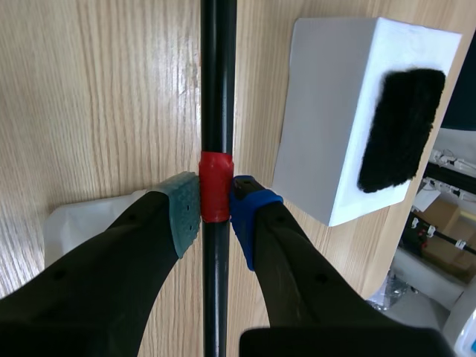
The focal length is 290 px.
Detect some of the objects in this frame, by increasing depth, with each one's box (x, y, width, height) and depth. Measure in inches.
white box: [272, 18, 188, 208], 8.0 in
cardboard box: [416, 198, 44, 37], 69.5 in

